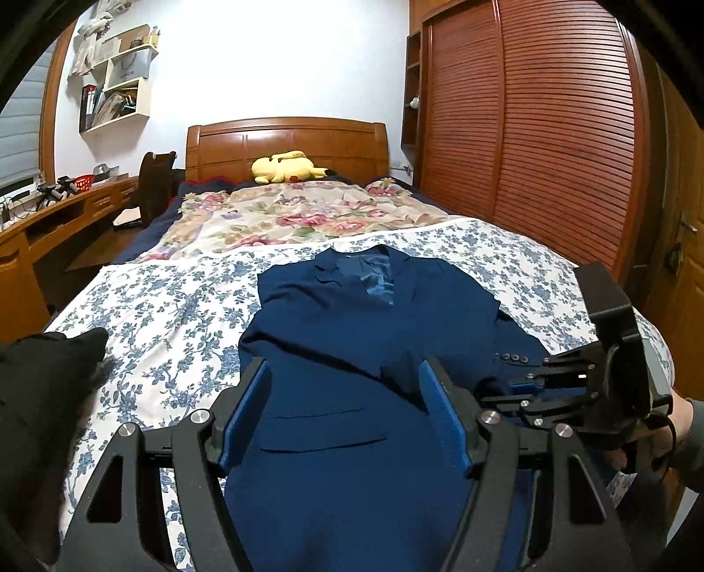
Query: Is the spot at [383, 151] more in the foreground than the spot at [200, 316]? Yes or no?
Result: no
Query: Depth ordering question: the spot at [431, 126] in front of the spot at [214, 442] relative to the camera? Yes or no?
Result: no
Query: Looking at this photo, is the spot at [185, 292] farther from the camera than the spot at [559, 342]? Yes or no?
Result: yes
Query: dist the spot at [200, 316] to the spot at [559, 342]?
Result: roughly 65.0 cm
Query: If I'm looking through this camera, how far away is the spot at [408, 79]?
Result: roughly 156.2 cm
